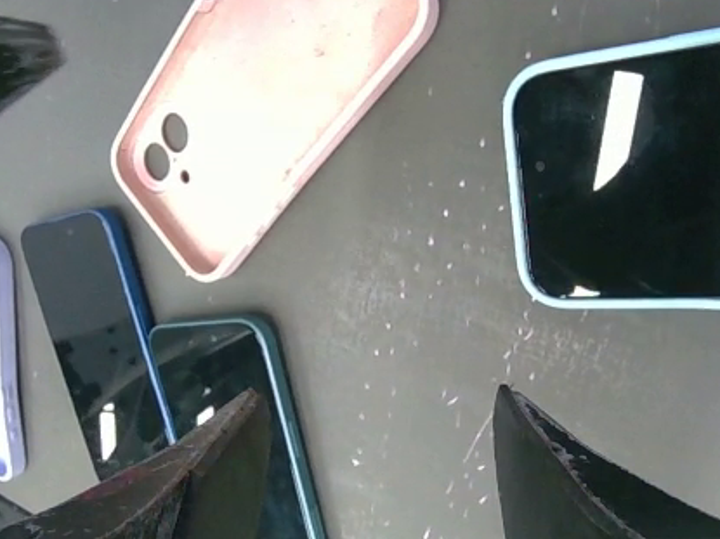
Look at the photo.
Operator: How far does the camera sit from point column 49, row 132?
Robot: It's roughly 13.2in from the lens.
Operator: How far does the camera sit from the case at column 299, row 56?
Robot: It's roughly 10.0in from the lens.
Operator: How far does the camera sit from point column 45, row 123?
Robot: It's roughly 13.2in from the lens.
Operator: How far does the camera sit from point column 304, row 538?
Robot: It's roughly 11.6in from the lens.
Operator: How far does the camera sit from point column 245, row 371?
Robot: It's roughly 11.4in from the lens.
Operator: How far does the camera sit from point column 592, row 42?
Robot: It's roughly 8.0in from the lens.
